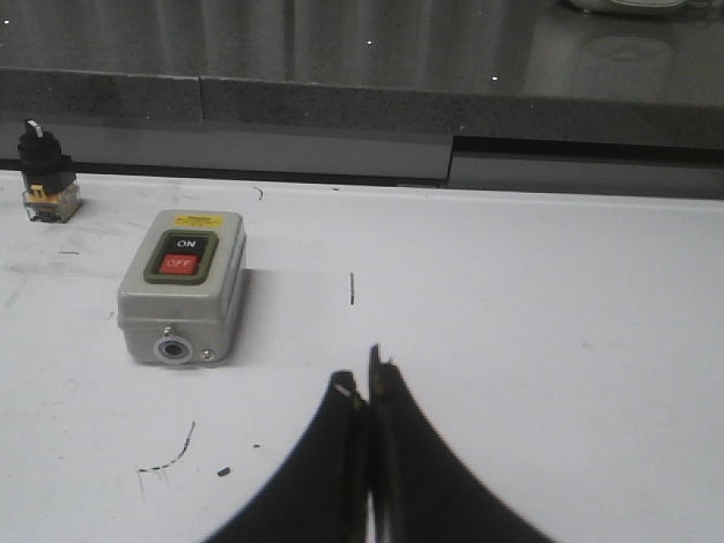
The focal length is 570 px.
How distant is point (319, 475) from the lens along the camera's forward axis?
75 millimetres

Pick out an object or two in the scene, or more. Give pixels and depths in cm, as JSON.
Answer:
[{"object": "black selector switch", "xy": [45, 176], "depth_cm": 42.6}, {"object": "grey switch box", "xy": [184, 287], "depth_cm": 30.7}]

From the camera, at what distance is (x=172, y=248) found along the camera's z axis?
0.330 m

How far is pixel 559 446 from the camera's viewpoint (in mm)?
299

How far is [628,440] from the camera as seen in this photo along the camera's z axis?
30.5 centimetres

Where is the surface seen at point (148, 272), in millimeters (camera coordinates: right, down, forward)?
(-116, 0, 310)

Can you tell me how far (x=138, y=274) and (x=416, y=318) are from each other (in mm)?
175

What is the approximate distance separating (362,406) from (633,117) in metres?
0.491

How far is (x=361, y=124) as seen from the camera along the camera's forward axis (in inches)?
19.46

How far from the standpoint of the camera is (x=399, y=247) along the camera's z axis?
0.449 m

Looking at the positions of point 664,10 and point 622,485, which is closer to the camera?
point 622,485

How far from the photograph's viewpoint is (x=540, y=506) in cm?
27.0

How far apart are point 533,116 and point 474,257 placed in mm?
146

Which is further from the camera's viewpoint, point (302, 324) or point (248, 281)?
point (248, 281)

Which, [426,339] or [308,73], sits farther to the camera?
[308,73]

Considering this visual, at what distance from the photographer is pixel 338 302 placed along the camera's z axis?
388mm

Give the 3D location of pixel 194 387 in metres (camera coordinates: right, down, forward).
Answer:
(-0.092, 0.064, 0.316)

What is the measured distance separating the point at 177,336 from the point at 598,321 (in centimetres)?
27.0
